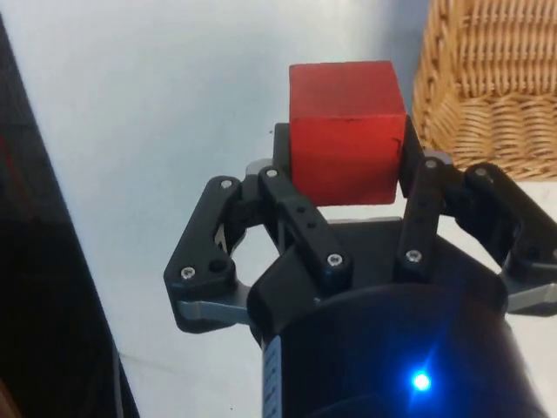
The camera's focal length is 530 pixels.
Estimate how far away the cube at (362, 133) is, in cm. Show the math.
True size ≈ 4.1 cm
Endpoints: (289, 133), (405, 133)
Apparent size = 405 - 289 = 116 px
Depth = focal length * true size / apparent size = 530 * 4.1 / 116 = 18.7 cm
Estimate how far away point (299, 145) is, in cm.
19.3
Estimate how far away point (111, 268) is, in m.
0.52
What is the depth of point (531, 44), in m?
0.34
